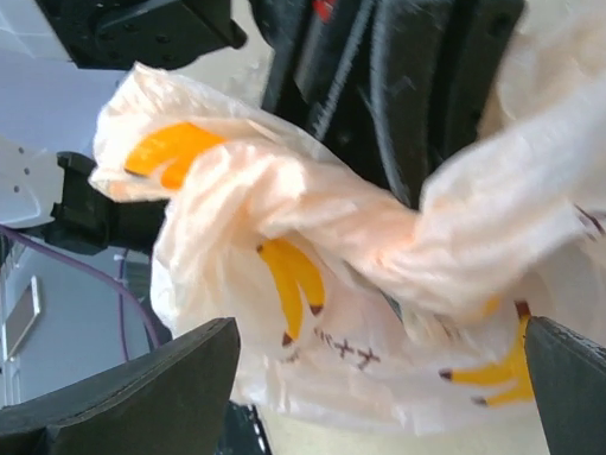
Query: Check: the spot at [425, 206] nearer than 0.08m to camera? Yes or no?
Result: no
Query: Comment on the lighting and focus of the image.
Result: The image is brightly lit but somewhat soft and blurry.
Query: How much farther from the camera is the spot at [26, 379] than the spot at [139, 221]? Report lengths in metres.
Result: 0.301
Query: What is the depth value of the bag at pixel [288, 270]? Report lengths in metres.
Result: 0.192
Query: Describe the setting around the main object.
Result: Black mechanical equipment, a purple cable and pale grey surfaces surround it.
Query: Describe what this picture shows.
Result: A crumpled, translucent white plastic bag printed with yellow-orange bananas is bunched up close to the camera, with black mechanical parts behind it and two dark gripper fingers at the lower edges.
